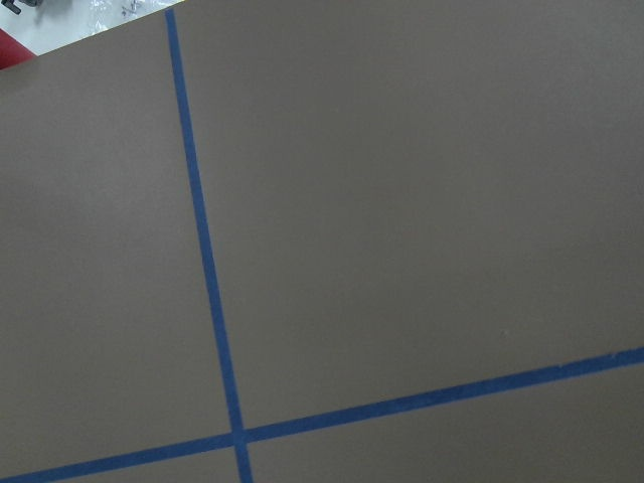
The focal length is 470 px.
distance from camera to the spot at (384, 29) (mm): 396
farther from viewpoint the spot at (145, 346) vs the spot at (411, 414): spot at (145, 346)
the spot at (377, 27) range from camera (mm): 398
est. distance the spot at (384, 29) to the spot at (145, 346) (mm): 332
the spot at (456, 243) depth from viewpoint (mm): 347
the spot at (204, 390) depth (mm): 366
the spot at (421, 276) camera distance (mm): 348
